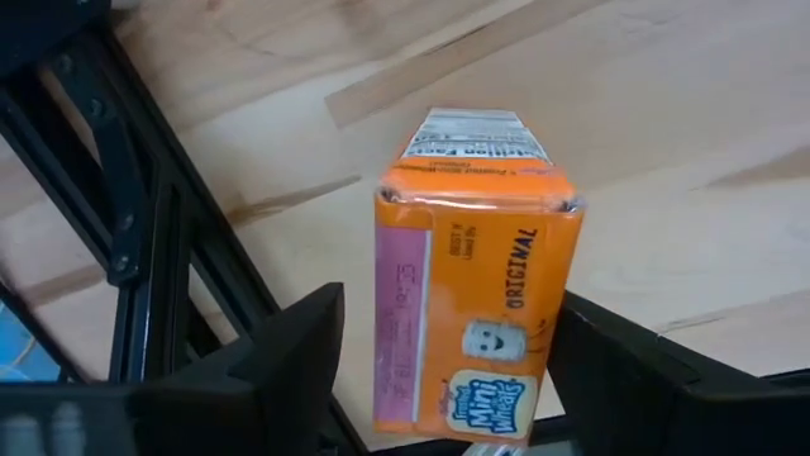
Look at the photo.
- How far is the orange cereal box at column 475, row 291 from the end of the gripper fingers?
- 2.2 cm.
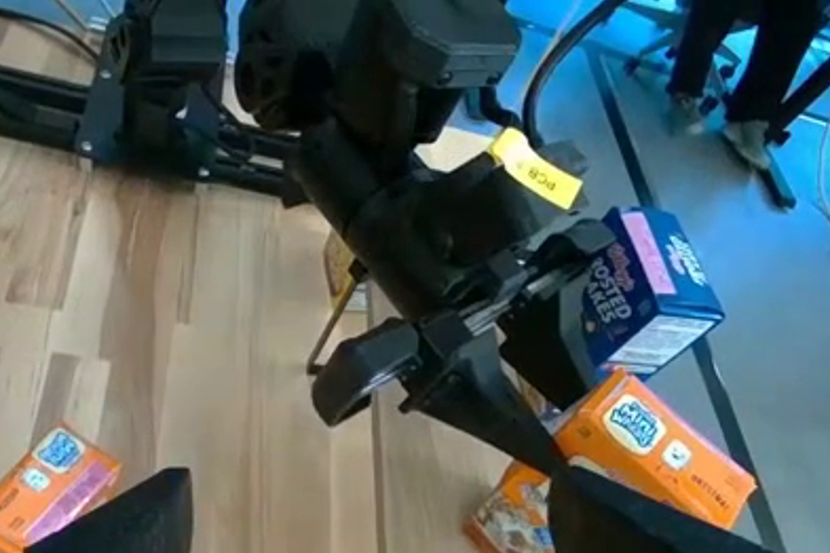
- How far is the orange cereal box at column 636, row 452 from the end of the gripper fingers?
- 20.6 cm.
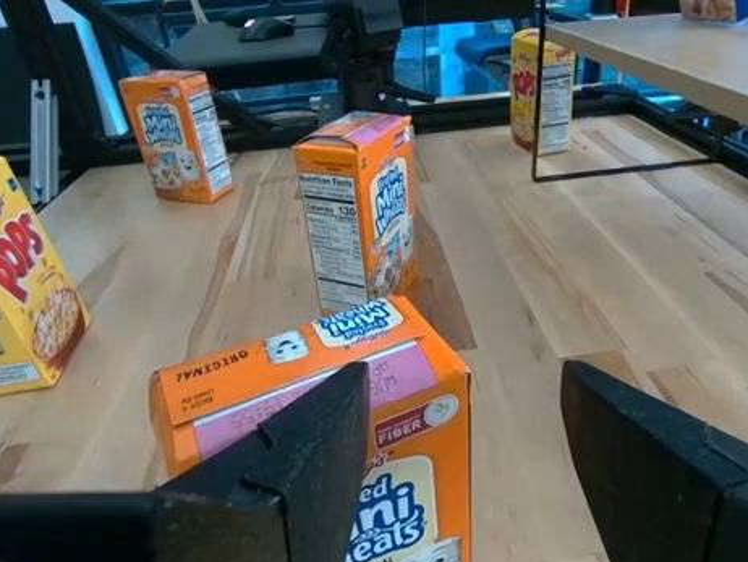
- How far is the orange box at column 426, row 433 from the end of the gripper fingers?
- 3.0 cm.
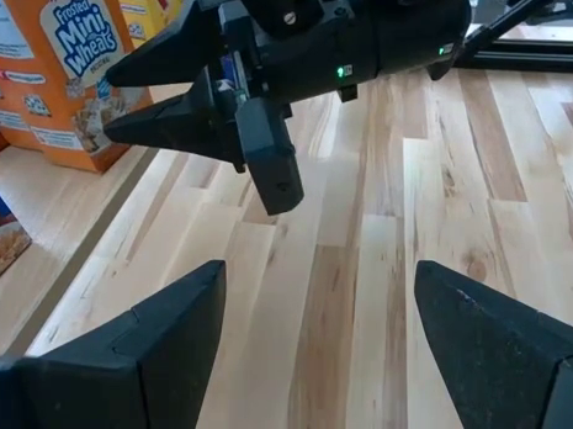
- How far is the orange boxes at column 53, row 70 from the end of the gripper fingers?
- 19.5 cm.
